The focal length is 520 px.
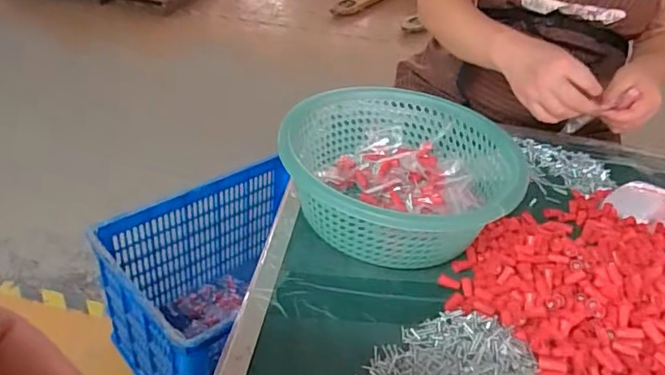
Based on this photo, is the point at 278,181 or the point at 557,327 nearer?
the point at 557,327

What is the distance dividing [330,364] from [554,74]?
487 mm

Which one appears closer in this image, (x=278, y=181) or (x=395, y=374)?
(x=395, y=374)

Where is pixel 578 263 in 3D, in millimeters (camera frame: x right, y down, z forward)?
(267, 83, 578)

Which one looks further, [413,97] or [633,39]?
[633,39]

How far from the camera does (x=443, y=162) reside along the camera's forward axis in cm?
69.7

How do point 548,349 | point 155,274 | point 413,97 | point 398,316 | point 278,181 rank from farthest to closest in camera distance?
point 278,181 → point 155,274 → point 413,97 → point 398,316 → point 548,349

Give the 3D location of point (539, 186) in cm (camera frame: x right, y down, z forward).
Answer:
(29.2, -0.2, 74.8)

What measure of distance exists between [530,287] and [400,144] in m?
0.28

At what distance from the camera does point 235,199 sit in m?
1.54

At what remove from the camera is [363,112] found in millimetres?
717

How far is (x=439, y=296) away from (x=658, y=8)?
0.72 metres

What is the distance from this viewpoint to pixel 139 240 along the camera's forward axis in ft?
4.38

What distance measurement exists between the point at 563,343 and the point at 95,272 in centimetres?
143.7

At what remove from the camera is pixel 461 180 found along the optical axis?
0.65m

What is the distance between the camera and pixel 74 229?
6.059ft

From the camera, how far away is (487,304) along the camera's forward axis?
526mm

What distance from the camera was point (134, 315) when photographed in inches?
45.67

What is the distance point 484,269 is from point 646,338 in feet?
0.52

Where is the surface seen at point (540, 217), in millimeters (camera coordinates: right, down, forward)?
(268, 38, 683)

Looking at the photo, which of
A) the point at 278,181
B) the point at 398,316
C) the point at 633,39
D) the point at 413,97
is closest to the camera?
the point at 398,316

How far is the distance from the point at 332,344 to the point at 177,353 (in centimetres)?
68.8

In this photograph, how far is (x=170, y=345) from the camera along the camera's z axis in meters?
1.10
